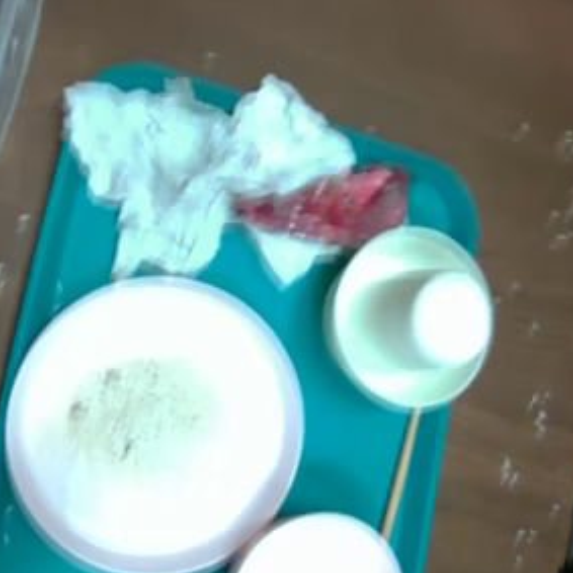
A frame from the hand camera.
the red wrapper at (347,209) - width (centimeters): 4.4
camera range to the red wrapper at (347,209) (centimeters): 45.3
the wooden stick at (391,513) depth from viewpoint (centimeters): 47.4
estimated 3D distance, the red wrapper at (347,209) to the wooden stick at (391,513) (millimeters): 218
